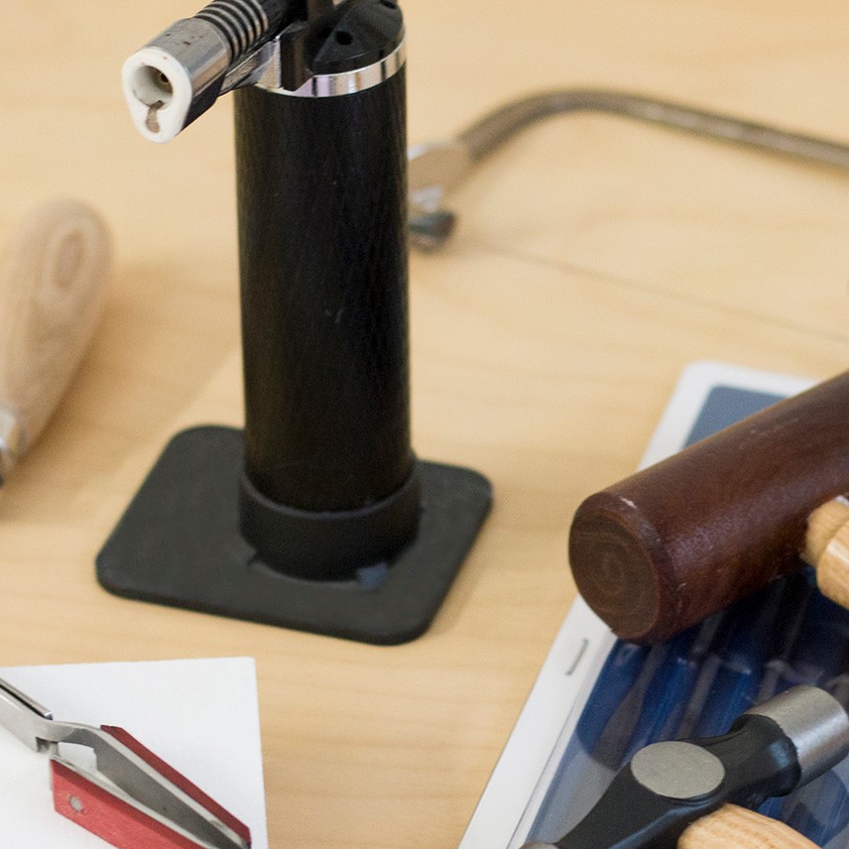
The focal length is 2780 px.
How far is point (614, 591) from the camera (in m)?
0.699
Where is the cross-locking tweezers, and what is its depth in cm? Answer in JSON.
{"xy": [104, 776], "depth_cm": 64.1}
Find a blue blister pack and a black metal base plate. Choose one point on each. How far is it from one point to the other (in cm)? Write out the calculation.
Blue blister pack: at (836, 811), depth ≈ 67.3 cm
Black metal base plate: at (229, 573), depth ≈ 74.7 cm
Difference in the image plane ≈ 16.2 cm
Depth difference = 74.7 − 67.3 = 7.4 cm
Total distance = √(difference in the image plane² + depth difference²) = √(16.2² + 7.4²) = 17.8 cm
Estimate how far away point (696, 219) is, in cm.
90.7
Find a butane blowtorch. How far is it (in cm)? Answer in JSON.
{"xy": [307, 294], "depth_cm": 69.1}
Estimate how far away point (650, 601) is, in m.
0.689
